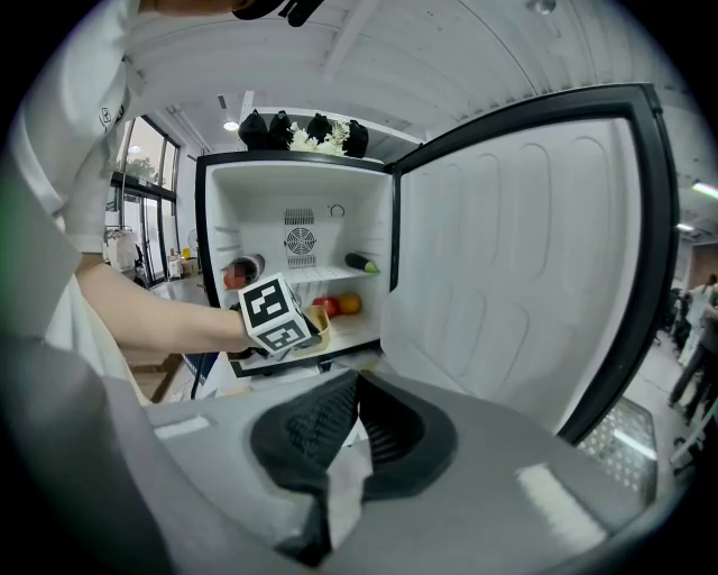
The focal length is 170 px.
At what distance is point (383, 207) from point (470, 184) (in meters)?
0.226

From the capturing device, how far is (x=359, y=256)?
1.629ft

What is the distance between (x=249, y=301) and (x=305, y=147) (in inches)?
14.40

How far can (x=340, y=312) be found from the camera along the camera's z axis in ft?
1.848

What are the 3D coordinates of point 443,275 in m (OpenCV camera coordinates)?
(0.133, -0.020, 0.255)

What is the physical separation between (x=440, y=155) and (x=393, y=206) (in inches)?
5.73

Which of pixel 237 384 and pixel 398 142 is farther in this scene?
pixel 398 142

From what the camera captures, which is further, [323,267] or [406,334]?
[323,267]

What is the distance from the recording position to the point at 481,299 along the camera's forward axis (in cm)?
19.6

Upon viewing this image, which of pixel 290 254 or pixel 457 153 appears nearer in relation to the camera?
pixel 457 153

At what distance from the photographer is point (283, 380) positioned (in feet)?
1.184

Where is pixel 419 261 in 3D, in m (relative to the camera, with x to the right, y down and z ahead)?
(0.108, -0.050, 0.301)

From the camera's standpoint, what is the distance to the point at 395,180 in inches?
12.41

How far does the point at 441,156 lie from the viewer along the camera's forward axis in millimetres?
209

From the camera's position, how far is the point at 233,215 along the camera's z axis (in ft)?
1.141

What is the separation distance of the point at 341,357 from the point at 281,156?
1.591 ft

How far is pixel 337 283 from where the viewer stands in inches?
23.21
